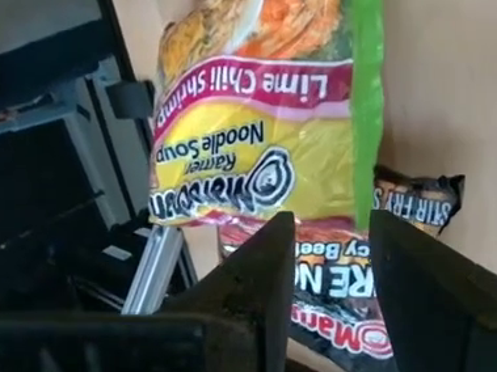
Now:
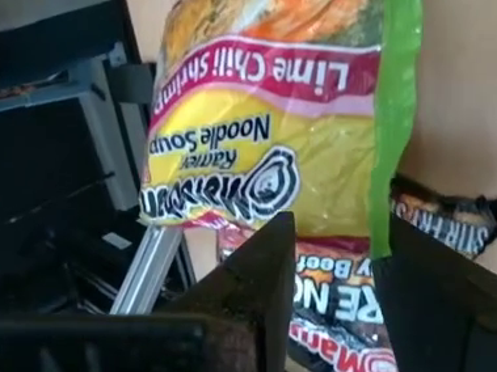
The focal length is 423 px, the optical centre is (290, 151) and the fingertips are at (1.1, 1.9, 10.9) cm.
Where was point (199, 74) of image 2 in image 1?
[198, 89]
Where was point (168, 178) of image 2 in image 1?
[174, 183]
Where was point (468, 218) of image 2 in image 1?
[433, 195]
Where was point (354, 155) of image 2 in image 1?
[337, 149]
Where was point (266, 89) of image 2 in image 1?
[258, 100]
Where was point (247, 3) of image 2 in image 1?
[236, 27]
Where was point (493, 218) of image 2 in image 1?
[454, 193]
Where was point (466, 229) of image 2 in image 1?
[432, 205]
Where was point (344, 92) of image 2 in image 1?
[324, 99]
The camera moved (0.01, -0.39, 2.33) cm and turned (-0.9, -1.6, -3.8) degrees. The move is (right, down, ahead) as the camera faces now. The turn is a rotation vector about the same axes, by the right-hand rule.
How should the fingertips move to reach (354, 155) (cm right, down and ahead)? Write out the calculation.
In image 1: (337, 149)
Lens distortion: small
With the camera's turn undone = (337, 149) rotated by (0.9, 1.6, 3.8) degrees = (349, 146)
Shift in y = 146 - 155 = -9 px, too small to triangulate
Estimated depth: about 11.1 cm
Right of the camera = (x - centre x) * depth / focal length = (354 - 290) * 11.1 / 423 = 1.7 cm
Down from the camera = (y - centre y) * depth / focal length = (155 - 151) * 11.1 / 423 = 0.1 cm
Offset = (right, down, depth) - fingertips = (1.7, 0.1, 11.1) - (1.1, 1.9, 10.9) = (0.6, -1.8, 0.2) cm
If I closed now, would that point be between the fingertips? maybe
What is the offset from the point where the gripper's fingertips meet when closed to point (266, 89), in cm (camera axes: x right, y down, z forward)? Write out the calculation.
In image 1: (258, 100)
Lens distortion: small
With the camera's turn undone = (258, 100) rotated by (0.9, 1.6, 3.8) degrees = (273, 92)
Shift in x = 273 - 266 = 7 px, too small to triangulate
Estimated depth: about 13.0 cm
Right of the camera = (x - centre x) * depth / focal length = (266 - 290) * 13.0 / 423 = -0.7 cm
Down from the camera = (y - centre y) * depth / focal length = (89 - 151) * 13.0 / 423 = -1.9 cm
Offset = (right, down, depth) - fingertips = (-0.7, -1.9, 13.0) - (1.1, 1.9, 10.9) = (-1.8, -3.8, 2.1) cm
If I closed now, would that point be between the fingertips? no
